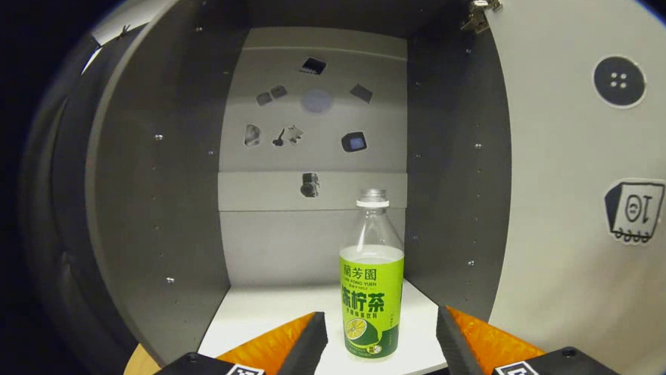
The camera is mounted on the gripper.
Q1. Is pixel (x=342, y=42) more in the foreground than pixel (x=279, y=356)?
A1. no

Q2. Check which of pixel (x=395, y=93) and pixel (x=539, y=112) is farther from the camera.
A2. pixel (x=395, y=93)

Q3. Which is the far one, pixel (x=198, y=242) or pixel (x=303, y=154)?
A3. pixel (x=303, y=154)

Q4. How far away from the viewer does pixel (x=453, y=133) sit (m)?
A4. 0.297 metres

